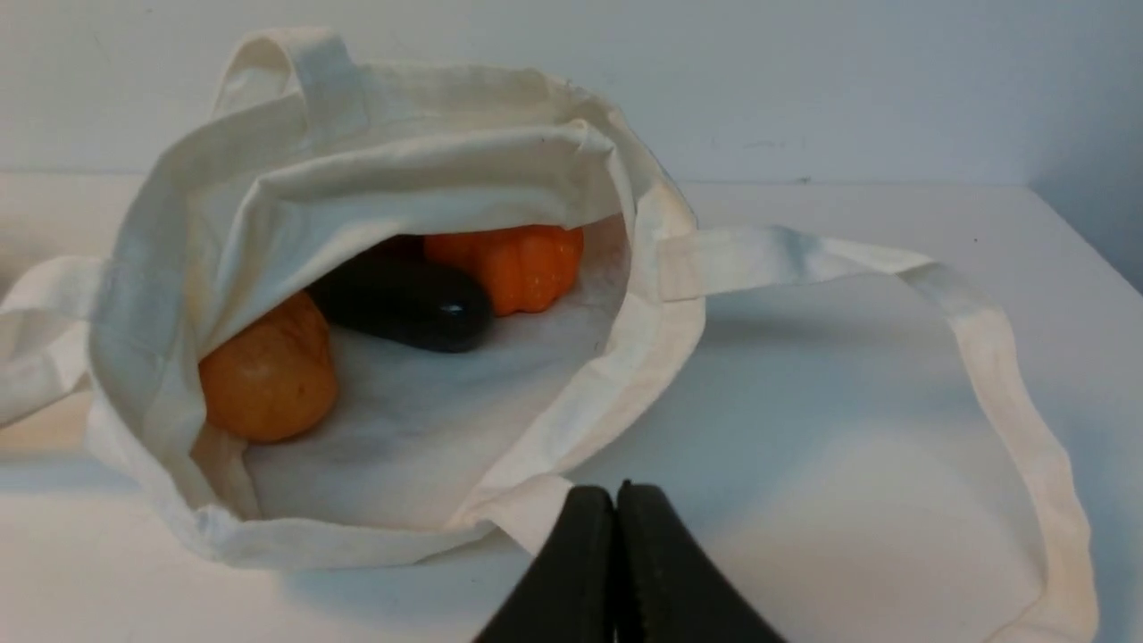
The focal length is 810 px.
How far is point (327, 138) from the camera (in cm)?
31.7
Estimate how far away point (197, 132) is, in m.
0.286
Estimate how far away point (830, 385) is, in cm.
39.0
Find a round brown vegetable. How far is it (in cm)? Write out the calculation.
Position in the image: (267, 374)
Edge pixels: (211, 425), (329, 343)
Apparent size = sqrt((329 - 211)^2 + (425 - 343)^2) = 144 px
Actual size ≈ 5.7 cm
Depth = focal length * actual size / apparent size = 810 * 5.7 / 144 = 32.1 cm
